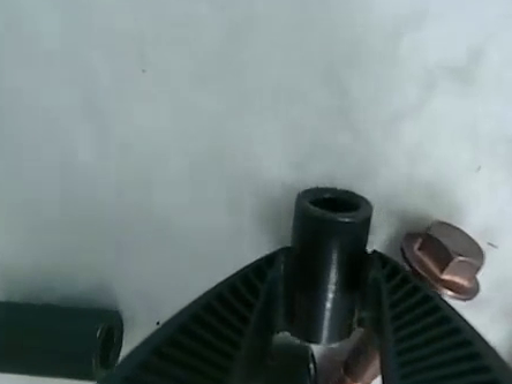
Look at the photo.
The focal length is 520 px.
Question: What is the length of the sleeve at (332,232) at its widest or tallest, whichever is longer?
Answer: 3.6 cm

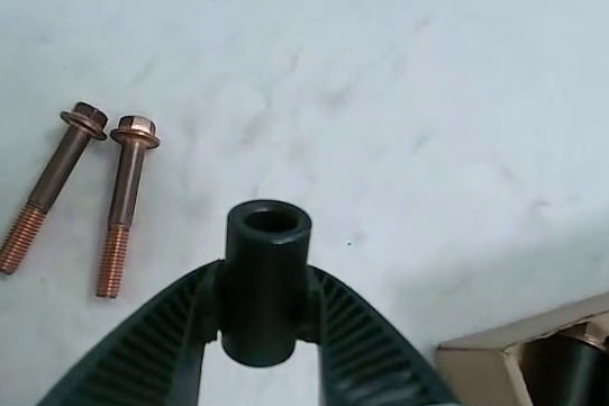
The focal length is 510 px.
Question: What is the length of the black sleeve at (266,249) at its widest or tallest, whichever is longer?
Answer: 4.2 cm

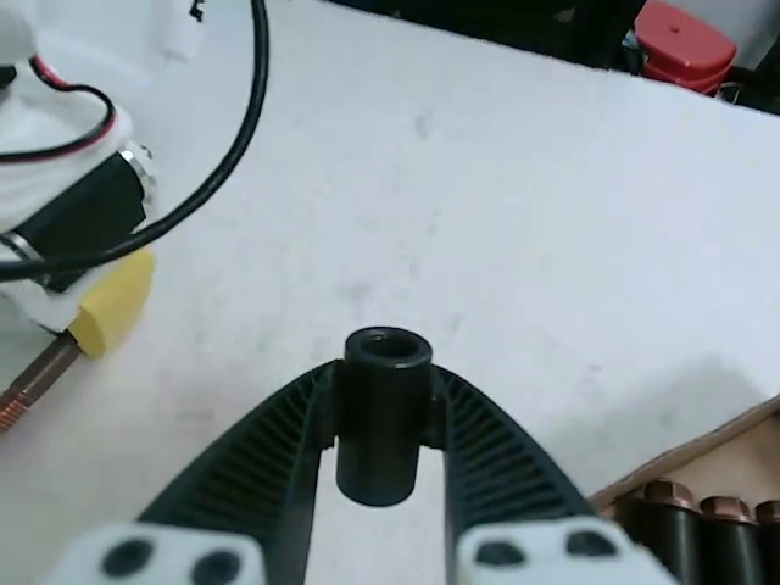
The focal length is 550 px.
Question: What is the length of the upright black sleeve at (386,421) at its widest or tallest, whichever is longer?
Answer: 4.2 cm

